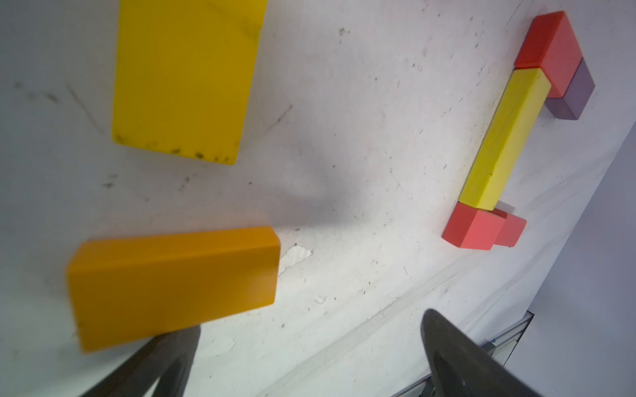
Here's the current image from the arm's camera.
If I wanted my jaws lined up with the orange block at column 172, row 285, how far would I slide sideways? Measured sideways from the fingers, the position of the orange block at column 172, row 285 is 4.5 cm to the left.
